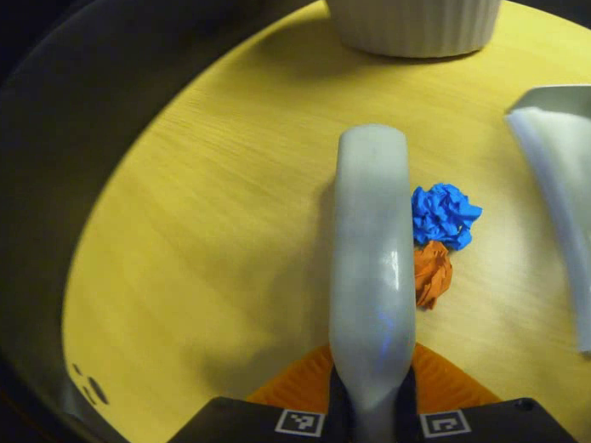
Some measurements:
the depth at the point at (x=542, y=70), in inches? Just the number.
5.9

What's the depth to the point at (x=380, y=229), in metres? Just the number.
0.109

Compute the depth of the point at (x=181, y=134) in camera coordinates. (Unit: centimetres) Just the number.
25.4

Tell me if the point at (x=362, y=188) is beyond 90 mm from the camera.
Yes

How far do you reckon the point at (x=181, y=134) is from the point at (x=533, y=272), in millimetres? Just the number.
326

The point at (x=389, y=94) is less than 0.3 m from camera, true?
Yes

